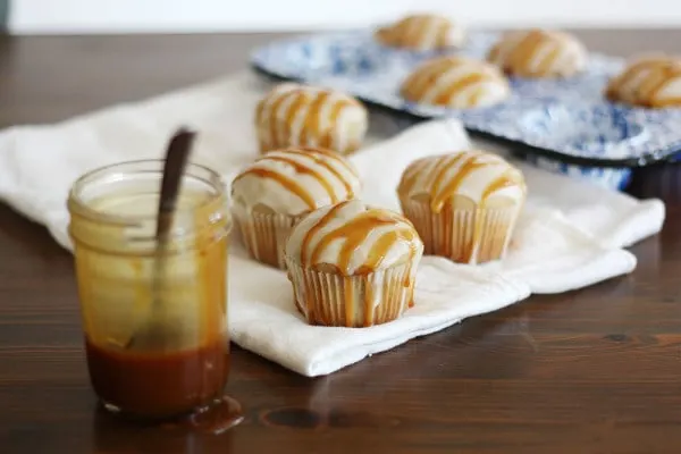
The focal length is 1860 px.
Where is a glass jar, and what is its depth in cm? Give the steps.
Pixel: (152, 289)
Opposite edges: (139, 162), (166, 417)
Span in pixels = √((166 - 139)² + (417 - 162)²) = 256 px
Physical span ≈ 11.5 cm
Depth = focal length × physical span / span in pixels = 1860 × 11.5 / 256 = 83.6 cm
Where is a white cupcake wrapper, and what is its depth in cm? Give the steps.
Pixel: (352, 295)
Opposite edges: (294, 295), (412, 294)
Span in pixels = √((412 - 294)² + (295 - 294)²) = 118 px
Physical span ≈ 6.0 cm
Depth = focal length × physical span / span in pixels = 1860 × 6.0 / 118 = 94.6 cm
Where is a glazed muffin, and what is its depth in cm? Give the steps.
Pixel: (353, 265)
Opposite edges: (288, 274), (422, 253)
Span in pixels = √((422 - 288)² + (274 - 253)²) = 136 px
Physical span ≈ 6.9 cm
Depth = focal length × physical span / span in pixels = 1860 × 6.9 / 136 = 94.4 cm
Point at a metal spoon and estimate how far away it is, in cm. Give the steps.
Pixel: (164, 224)
Opposite edges: (145, 346), (182, 128)
Span in pixels = √((182 - 145)² + (346 - 128)²) = 221 px
Physical span ≈ 9.6 cm
Depth = focal length × physical span / span in pixels = 1860 × 9.6 / 221 = 80.8 cm
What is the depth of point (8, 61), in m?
1.523
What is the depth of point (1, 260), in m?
1.056
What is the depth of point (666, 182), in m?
1.191
